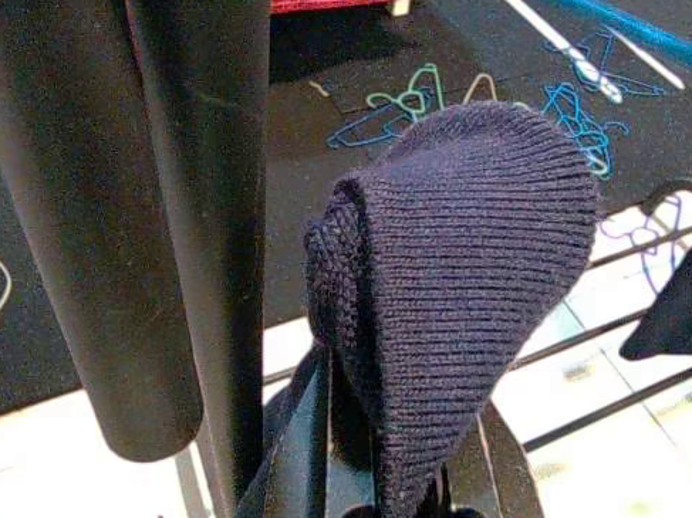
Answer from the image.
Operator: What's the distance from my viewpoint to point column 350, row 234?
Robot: approx. 7.4 cm
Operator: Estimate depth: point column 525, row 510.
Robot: approx. 6.8 cm
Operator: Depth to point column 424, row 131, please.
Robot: approx. 9.5 cm
